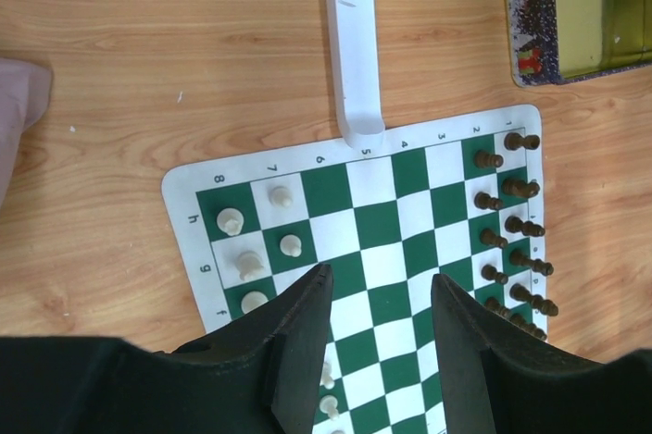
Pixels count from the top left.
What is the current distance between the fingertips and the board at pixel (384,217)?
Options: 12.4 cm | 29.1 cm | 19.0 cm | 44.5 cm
19.0 cm

